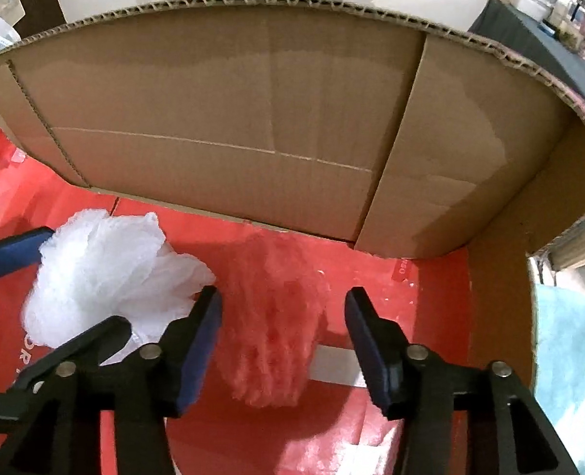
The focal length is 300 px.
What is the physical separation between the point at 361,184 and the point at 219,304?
0.080m

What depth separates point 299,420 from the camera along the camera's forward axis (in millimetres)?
138

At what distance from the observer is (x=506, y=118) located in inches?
3.08

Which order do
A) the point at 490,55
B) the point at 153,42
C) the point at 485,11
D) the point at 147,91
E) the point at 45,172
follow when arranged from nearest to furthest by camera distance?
the point at 490,55
the point at 153,42
the point at 147,91
the point at 45,172
the point at 485,11

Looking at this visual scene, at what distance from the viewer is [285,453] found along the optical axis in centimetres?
12.9

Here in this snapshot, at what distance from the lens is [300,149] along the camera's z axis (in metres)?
0.120

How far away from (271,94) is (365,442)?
0.174 metres

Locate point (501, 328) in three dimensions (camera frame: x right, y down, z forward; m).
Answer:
(0.094, 0.042, 0.105)

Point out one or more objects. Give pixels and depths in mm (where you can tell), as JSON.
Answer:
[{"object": "red mesh puff", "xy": [274, 335]}, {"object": "white puff", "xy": [105, 272], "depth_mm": 105}, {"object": "teal mat", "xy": [574, 345]}]

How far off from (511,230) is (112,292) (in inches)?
7.00

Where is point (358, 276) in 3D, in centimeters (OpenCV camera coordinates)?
(3.9, 2.4, 17.4)

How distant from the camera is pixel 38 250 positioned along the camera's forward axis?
113mm

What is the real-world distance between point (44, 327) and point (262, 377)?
0.114 meters

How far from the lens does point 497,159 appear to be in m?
0.094

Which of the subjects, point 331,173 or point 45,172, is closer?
point 331,173

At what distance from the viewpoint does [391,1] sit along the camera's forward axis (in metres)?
0.707

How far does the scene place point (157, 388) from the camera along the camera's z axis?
0.063 metres

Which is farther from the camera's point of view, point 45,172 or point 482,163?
point 45,172
